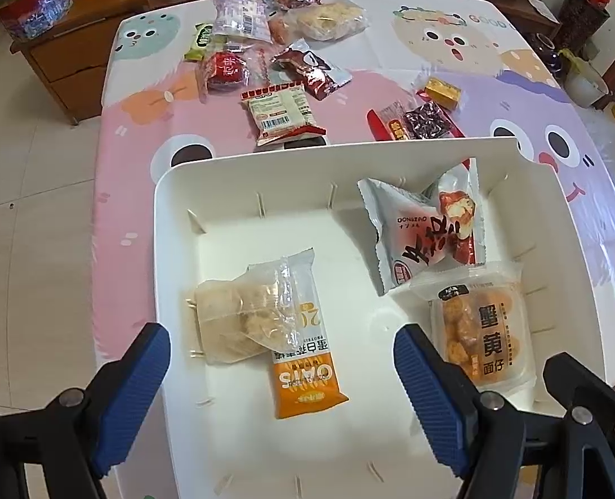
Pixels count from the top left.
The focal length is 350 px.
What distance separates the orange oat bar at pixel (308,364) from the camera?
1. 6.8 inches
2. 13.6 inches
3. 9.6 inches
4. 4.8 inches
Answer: 3.
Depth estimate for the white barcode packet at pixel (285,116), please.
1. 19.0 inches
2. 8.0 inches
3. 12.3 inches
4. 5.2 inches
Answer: 3.
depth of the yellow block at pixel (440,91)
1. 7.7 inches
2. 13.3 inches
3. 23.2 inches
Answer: 2.
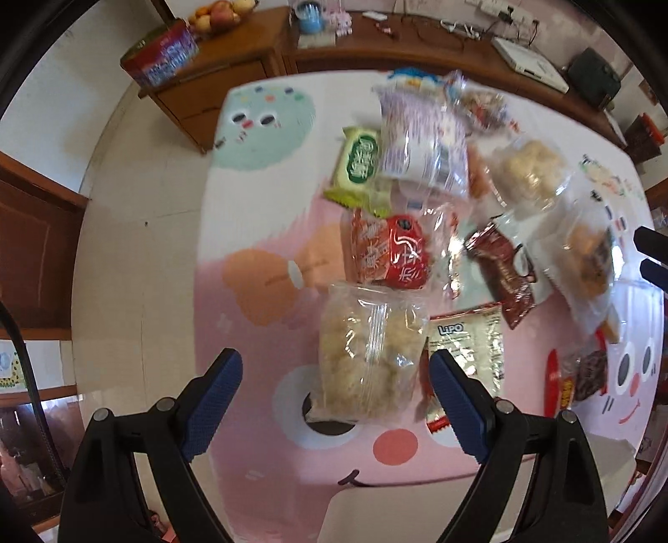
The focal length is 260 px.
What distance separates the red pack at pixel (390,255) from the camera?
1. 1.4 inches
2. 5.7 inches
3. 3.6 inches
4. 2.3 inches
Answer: 2.
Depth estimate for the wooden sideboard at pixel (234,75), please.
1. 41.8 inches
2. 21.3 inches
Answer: 2.
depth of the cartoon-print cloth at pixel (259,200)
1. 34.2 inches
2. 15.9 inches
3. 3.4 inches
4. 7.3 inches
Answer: 4.
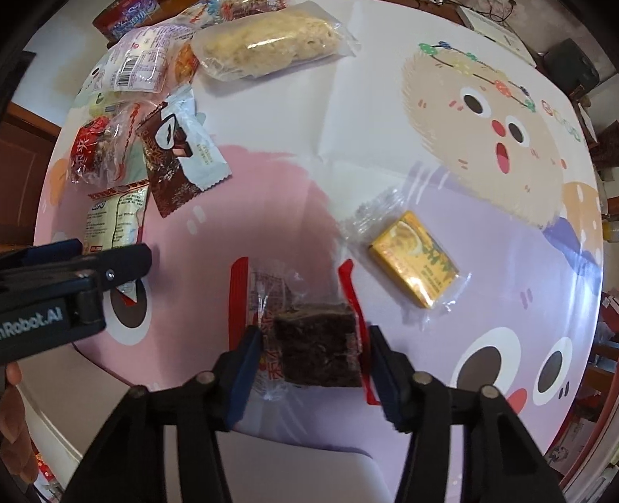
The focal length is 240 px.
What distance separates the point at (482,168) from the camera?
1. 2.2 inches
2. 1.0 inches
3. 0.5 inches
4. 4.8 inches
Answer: 4.
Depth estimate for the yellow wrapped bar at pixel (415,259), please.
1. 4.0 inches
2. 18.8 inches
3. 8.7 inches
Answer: 1.
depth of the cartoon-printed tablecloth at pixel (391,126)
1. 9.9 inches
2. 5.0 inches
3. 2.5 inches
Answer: 2.
